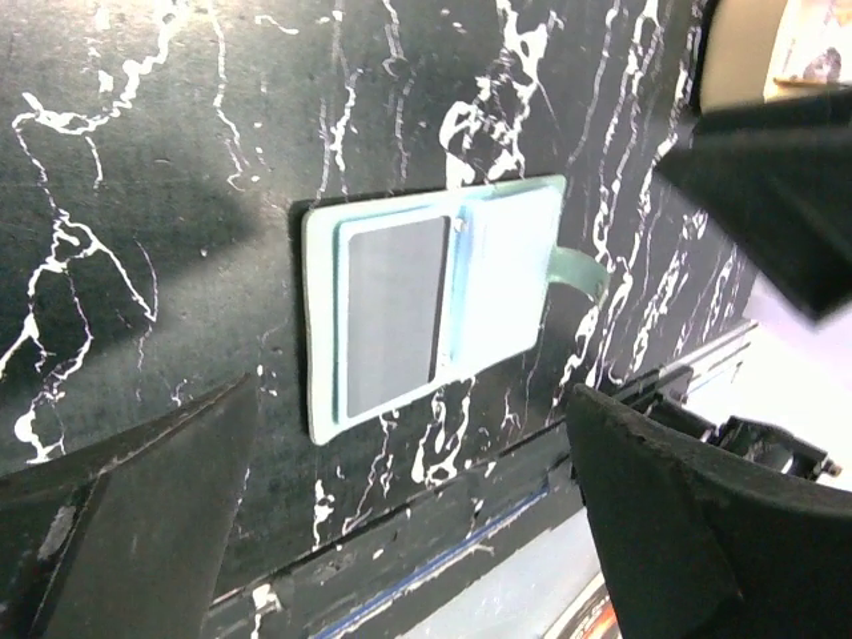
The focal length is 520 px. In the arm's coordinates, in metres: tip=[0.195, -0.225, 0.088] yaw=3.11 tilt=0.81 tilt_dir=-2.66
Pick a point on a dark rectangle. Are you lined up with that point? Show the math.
Dark rectangle: at (397, 262)
Where the gripper would land if lowered straight down: (284, 303)
Error right in the picture ≈ 0.047 m
Error up in the picture ≈ 0.007 m
Picture right, in the arm's axes = (cos(yaw), sin(yaw)) = (cos(3.11), sin(3.11)) = (-1.000, 0.032)
Picture up, in the arm's axes = (-sin(yaw), cos(yaw)) = (-0.032, -1.000)
Move = error right * picture right + error up * picture up = 0.047 * (-1.000, 0.032) + 0.007 * (-0.032, -1.000) = (-0.047, -0.005) m
Target = tip + move = (0.195, -0.225) + (-0.047, -0.005) = (0.148, -0.230) m
Distance to move = sqrt((-0.047)^2 + (-0.005)^2) = 0.047 m
Lined up (within 0.02 m)? 0.047 >= 0.02, so no
